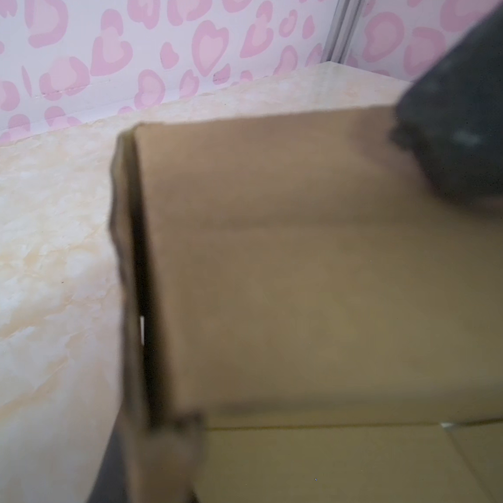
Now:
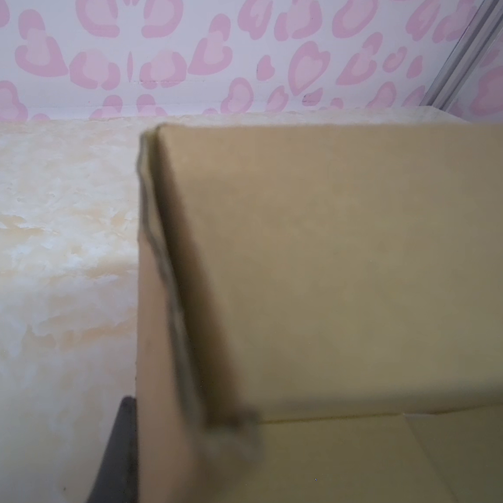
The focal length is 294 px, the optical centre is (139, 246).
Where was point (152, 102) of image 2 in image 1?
[62, 113]
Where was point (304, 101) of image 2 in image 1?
[215, 80]
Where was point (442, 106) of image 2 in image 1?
[340, 59]
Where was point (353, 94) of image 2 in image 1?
[259, 64]
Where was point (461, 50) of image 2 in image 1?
[344, 4]
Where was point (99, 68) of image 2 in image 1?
out of view
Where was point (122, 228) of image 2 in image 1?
[37, 267]
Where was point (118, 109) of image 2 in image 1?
[27, 128]
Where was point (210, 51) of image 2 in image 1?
[109, 49]
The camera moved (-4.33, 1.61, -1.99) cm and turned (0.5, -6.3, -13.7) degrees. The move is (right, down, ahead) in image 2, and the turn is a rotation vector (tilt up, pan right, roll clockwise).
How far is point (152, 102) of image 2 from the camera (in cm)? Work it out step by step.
In image 1: (62, 113)
Lens distortion: small, but non-square pixels can throw off triangulation
Estimated depth ≈ 48.4 cm
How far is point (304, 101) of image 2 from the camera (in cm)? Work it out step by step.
In image 1: (215, 80)
Lens distortion: small, but non-square pixels can throw off triangulation
Estimated depth ≈ 53.5 cm
